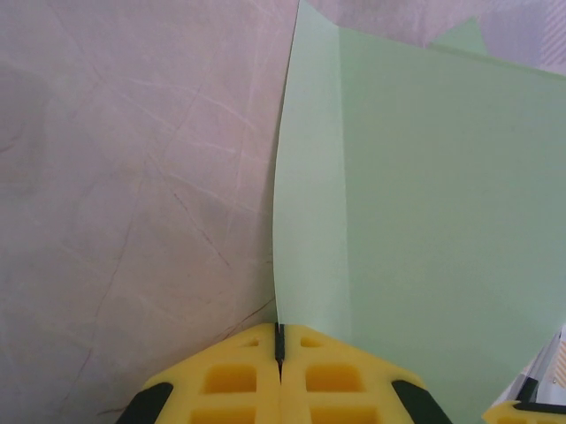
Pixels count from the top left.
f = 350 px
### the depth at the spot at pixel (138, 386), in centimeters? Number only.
7

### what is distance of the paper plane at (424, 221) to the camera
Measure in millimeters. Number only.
116

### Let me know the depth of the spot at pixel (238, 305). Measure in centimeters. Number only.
9

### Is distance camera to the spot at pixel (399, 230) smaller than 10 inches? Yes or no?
Yes.

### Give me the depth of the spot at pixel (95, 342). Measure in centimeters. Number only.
6

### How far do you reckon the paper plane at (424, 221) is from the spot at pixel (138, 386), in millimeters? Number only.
96

